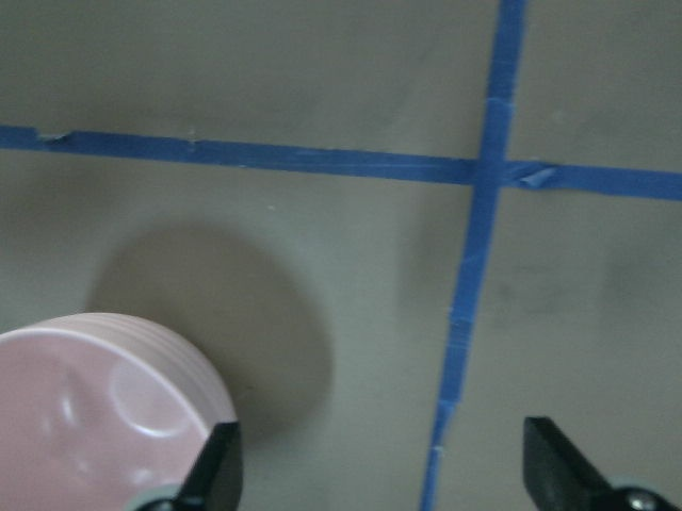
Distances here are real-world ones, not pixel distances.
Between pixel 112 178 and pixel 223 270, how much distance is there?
0.061 meters

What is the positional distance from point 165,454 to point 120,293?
3.34 inches

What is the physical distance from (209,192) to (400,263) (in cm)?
8.5

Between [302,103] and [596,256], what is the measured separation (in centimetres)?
12.7

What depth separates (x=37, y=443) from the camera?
23.2 cm

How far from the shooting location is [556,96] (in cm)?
17.5

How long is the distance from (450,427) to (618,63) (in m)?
0.160

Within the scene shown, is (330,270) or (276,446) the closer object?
(330,270)

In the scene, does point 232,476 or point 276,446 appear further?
point 276,446

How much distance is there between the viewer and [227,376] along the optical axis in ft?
0.763

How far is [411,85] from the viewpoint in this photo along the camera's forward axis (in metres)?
0.182

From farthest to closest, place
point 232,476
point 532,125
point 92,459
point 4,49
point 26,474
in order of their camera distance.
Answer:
point 92,459, point 26,474, point 4,49, point 532,125, point 232,476

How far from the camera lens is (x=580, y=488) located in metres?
0.112

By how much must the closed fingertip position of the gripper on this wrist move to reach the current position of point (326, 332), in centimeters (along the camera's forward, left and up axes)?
(5.7, 1.9, 2.5)

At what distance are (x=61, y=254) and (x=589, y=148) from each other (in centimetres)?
22.8

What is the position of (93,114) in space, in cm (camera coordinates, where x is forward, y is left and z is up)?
(20.5, 10.3, 5.9)

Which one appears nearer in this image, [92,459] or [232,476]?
[232,476]

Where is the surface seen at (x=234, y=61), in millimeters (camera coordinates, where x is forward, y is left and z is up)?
(189, 41, 75)

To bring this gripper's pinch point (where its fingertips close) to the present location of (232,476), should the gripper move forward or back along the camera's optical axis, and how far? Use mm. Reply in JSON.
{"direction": "back", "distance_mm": 25}

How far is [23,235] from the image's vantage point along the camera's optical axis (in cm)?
22.7

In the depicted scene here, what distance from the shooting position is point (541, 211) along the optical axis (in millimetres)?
188

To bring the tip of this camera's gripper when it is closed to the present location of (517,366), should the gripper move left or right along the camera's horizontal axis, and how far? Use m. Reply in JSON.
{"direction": "right", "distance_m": 0.061}

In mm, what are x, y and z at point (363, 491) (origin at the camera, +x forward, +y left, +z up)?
(240, -10, -114)

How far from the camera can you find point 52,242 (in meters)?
0.226

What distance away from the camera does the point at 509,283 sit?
198 mm

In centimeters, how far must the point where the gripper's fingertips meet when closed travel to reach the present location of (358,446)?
7.9

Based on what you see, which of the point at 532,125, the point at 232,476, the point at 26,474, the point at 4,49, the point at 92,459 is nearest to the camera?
the point at 232,476
